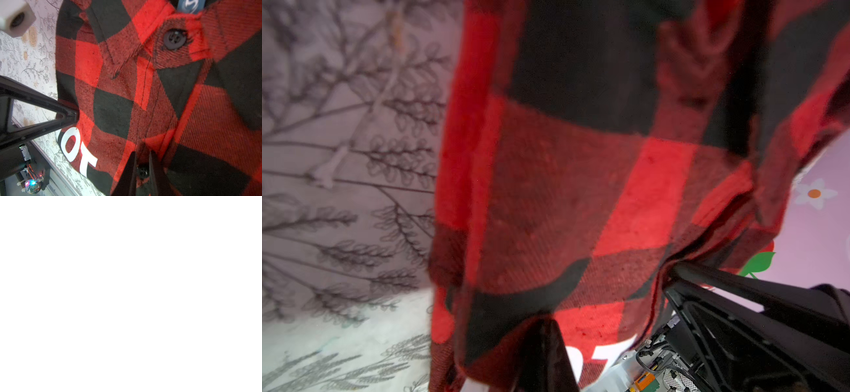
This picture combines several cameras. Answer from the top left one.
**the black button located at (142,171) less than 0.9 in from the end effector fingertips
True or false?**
true

